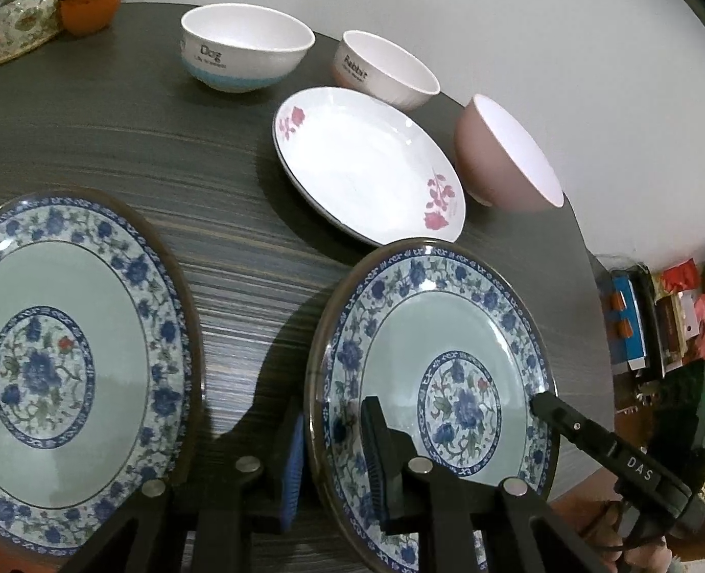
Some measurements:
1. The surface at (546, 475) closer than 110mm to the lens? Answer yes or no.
No.
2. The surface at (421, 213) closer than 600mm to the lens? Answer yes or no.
Yes.
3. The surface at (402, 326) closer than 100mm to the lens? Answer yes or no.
No.
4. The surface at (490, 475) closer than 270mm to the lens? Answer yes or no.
Yes.
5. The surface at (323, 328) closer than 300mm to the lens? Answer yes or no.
Yes.
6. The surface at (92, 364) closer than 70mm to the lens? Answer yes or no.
No.
